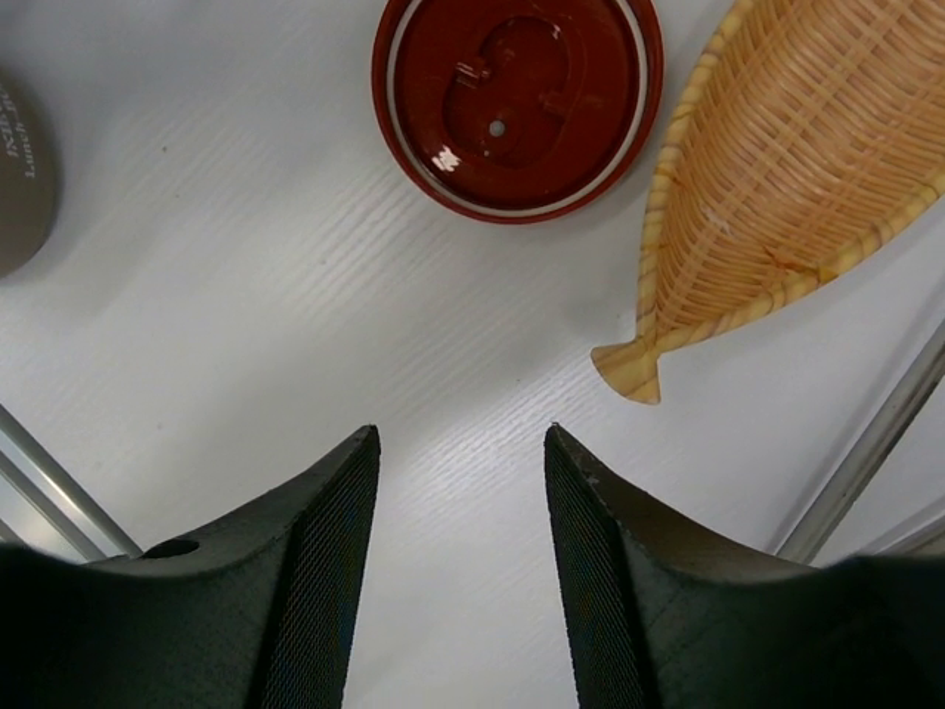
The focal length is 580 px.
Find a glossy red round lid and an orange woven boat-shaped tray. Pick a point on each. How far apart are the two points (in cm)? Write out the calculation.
Glossy red round lid: at (517, 96), depth ≈ 24.3 cm
Orange woven boat-shaped tray: at (799, 176), depth ≈ 23.9 cm
Gap across the image ≈ 12.2 cm
Depth gap = 24.3 - 23.9 = 0.4 cm
Distance = sqrt(gap across the image^2 + depth gap^2) = sqrt(12.2^2 + 0.4^2) = 12.2 cm
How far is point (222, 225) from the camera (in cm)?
26.7
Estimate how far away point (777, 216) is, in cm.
24.0
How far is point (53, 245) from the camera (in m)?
0.27
